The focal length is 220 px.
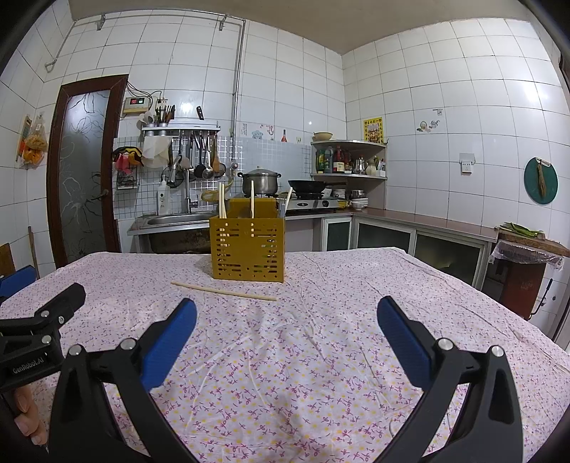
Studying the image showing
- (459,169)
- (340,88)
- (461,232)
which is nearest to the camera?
(461,232)

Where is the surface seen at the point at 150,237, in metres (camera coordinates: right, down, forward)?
(-0.733, 0.017, 1.035)

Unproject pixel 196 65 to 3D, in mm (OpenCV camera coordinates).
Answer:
(-730, -1377, 1284)

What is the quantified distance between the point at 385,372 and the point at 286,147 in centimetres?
195.7

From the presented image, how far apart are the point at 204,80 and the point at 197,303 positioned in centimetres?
177.6

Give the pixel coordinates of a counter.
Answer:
(428,221)

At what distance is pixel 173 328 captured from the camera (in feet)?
0.249

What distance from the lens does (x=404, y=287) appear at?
381mm

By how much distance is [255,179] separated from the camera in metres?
1.398

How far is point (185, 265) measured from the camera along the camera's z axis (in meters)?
0.493

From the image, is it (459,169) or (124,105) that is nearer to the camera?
(124,105)

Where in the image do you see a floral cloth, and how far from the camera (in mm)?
(321, 338), 256 mm

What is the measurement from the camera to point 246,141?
167.7 cm

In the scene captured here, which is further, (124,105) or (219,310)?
(124,105)

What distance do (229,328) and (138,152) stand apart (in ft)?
4.500

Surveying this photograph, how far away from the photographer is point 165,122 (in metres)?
1.238

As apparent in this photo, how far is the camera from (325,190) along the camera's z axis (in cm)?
202.5

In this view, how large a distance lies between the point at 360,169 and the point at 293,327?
6.210ft

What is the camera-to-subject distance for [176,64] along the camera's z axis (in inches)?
47.03
